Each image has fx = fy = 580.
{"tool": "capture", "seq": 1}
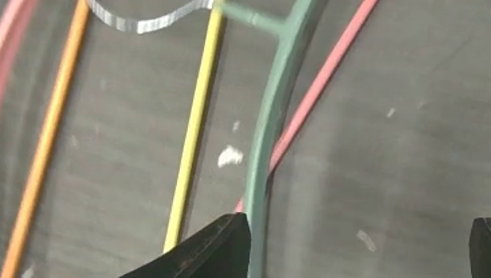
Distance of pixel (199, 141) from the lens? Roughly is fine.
Measured from the camera, pixel (199, 141) is 246 millimeters away.
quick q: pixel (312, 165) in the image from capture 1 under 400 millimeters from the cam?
Yes.
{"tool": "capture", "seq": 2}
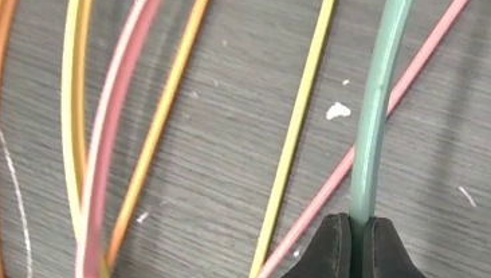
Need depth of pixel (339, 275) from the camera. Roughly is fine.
Judging by eye, pixel (339, 275) is 100 millimeters from the camera.
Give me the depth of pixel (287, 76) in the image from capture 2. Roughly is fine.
Pixel (287, 76) in the image from capture 2 appears at a camera distance of 257 millimeters.
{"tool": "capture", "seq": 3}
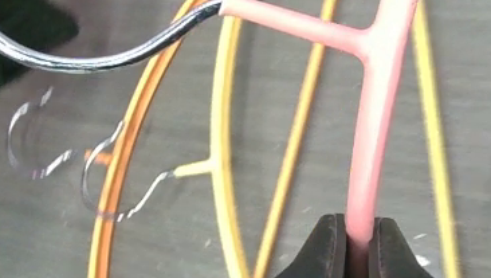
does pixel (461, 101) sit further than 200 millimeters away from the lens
Yes.
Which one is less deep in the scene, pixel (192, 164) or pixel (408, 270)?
The nearer to the camera, of pixel (192, 164) and pixel (408, 270), is pixel (408, 270).
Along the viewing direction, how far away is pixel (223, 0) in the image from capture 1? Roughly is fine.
Seen from the camera, pixel (223, 0) in the image from capture 1 lies at a depth of 241 millimeters.
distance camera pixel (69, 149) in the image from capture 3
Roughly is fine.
The distance between the lens and pixel (69, 149) in the image from capture 3 is 398 millimeters.
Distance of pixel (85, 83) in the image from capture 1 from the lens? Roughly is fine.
The picture puts pixel (85, 83) in the image from capture 1 at a depth of 265 millimeters.
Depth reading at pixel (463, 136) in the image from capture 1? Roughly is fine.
Judging by eye, pixel (463, 136) in the image from capture 1 is 208 millimeters from the camera.
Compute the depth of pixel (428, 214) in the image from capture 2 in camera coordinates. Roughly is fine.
Pixel (428, 214) in the image from capture 2 has a depth from the camera of 224 millimeters.
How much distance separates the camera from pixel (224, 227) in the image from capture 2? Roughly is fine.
Pixel (224, 227) in the image from capture 2 appears at a camera distance of 265 millimeters.
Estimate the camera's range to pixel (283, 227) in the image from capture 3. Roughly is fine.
The estimated depth of pixel (283, 227) in the image from capture 3 from the camera is 305 millimeters.
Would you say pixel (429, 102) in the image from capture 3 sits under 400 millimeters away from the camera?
Yes.
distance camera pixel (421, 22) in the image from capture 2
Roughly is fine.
The range from the camera to pixel (421, 22) in the image from capture 2 is 231 millimeters.
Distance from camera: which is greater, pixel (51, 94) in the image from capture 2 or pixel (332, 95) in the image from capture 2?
Of the pair pixel (51, 94) in the image from capture 2 and pixel (332, 95) in the image from capture 2, the one farther out is pixel (51, 94) in the image from capture 2.
